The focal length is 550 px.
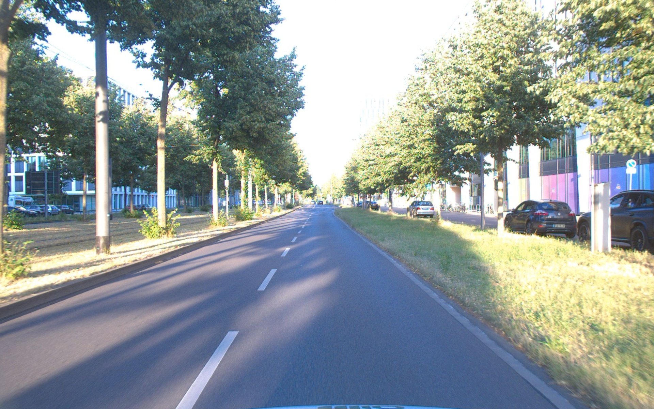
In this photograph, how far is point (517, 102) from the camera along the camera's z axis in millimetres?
17789

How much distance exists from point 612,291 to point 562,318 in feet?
7.89

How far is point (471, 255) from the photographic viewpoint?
13460 mm

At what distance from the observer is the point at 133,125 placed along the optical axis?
47.5m

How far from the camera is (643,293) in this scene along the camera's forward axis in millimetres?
8081

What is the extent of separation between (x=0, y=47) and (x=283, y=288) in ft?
20.0

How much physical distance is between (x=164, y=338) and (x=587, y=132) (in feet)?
26.1

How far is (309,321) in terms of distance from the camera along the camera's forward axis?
701 centimetres

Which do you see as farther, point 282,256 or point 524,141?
point 524,141

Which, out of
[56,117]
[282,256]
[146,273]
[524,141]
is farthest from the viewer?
[56,117]

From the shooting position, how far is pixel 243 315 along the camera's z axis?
737 cm

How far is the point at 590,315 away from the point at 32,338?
6.50m

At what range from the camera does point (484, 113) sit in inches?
694

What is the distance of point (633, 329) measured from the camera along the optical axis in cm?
589

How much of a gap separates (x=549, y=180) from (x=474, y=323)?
43.3 metres

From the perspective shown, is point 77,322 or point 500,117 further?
point 500,117

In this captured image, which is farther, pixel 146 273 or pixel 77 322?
pixel 146 273

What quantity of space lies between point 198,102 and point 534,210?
17.5 meters

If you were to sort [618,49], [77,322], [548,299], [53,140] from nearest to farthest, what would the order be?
[77,322]
[548,299]
[618,49]
[53,140]

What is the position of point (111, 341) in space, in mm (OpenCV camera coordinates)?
(-2373, 1437, 5918)

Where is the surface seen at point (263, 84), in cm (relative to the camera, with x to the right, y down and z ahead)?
(-343, -556, 2756)

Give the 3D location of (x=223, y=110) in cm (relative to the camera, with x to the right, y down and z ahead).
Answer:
(-552, -437, 2784)

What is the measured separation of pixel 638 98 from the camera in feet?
33.7
